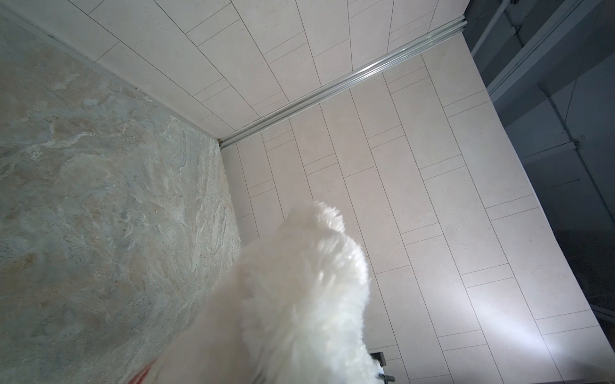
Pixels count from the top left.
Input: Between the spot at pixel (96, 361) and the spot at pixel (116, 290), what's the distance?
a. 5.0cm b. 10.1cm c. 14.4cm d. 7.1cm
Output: b
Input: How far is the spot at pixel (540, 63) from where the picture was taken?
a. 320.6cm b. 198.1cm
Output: b
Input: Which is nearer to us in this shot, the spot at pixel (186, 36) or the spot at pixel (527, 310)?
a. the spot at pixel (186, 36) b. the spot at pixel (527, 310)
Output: a
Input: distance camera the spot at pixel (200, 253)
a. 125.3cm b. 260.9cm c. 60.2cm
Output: c
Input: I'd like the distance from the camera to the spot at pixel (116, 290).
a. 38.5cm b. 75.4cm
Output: a
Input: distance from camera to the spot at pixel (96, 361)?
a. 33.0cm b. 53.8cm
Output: a
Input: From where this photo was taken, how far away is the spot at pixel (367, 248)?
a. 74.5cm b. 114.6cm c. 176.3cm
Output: a
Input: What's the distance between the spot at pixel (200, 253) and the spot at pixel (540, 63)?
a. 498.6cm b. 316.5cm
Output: b
